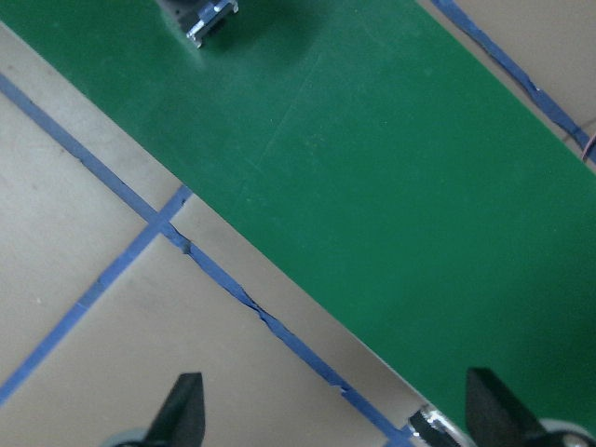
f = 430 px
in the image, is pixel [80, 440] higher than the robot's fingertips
No.
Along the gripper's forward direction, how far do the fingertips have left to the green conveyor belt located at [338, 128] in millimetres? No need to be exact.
The green conveyor belt located at [338, 128] is 75 millimetres ahead.
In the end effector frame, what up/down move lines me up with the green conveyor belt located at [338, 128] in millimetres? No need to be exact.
Nudge it 102 millimetres up.
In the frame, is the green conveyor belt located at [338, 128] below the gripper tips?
No.
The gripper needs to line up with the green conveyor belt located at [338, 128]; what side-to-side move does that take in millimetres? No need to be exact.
That's 8 millimetres to the right.
